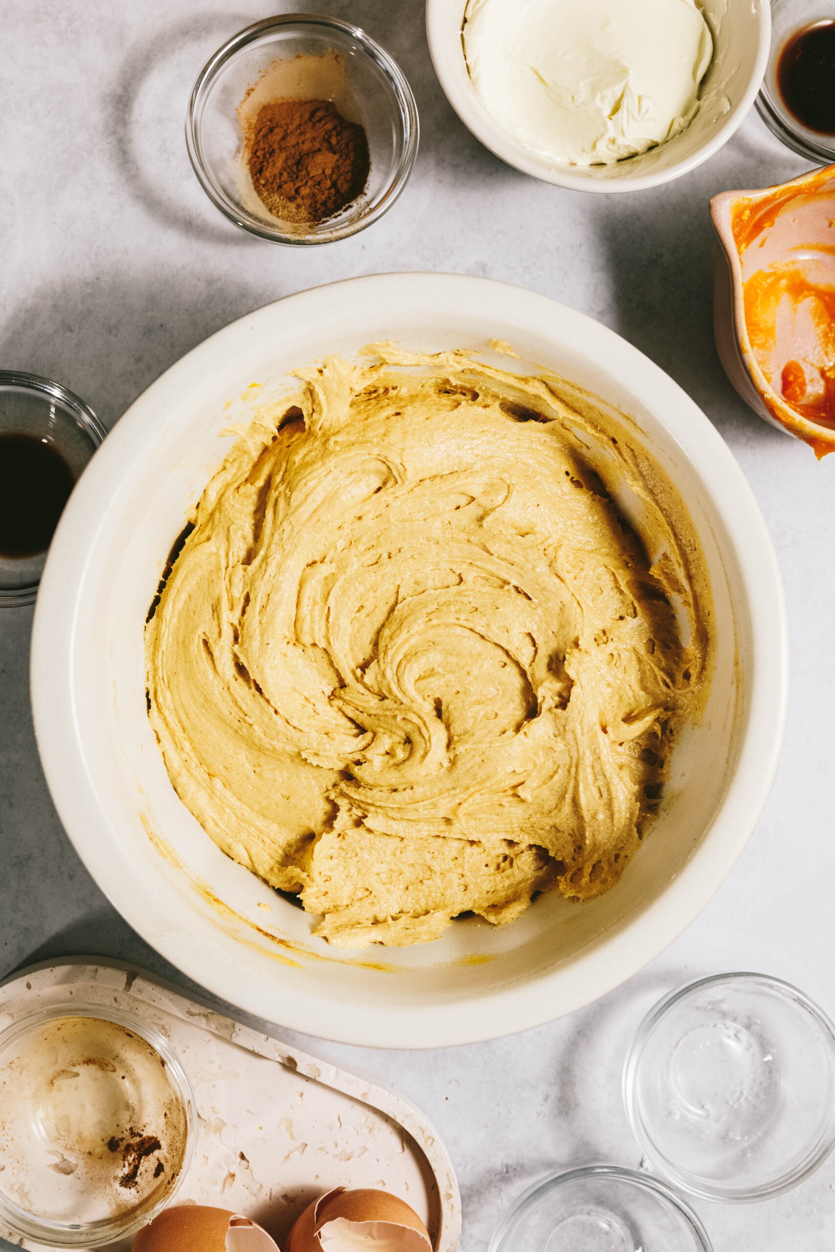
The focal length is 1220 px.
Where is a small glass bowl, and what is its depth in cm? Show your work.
Location: (301, 77)
Edges: (186, 126), (416, 106)
Size in pixels = √((416 − 186)² + (126 − 106)²) = 231 px
True size ≈ 8.6 cm
Depth = focal length × true size ÷ size in pixels = 1220 × 8.6 ÷ 231 = 45.4 cm
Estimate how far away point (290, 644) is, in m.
0.428
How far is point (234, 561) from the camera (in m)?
0.424
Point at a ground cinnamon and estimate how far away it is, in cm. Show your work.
Location: (305, 159)
Edges: (257, 114), (350, 200)
Size in pixels = √((350 − 257)² + (200 − 114)²) = 127 px
True size ≈ 4.7 cm
Depth = focal length × true size ÷ size in pixels = 1220 × 4.7 ÷ 127 = 45.1 cm
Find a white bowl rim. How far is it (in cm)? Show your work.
Location: (501, 999)
Edges: (69, 837), (764, 536)
Size in pixels = √((764 − 69)² + (837 − 536)²) = 757 px
True size ≈ 23.9 cm
Depth = focal length × true size ÷ size in pixels = 1220 × 23.9 ÷ 757 = 38.5 cm
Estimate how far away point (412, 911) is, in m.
0.434
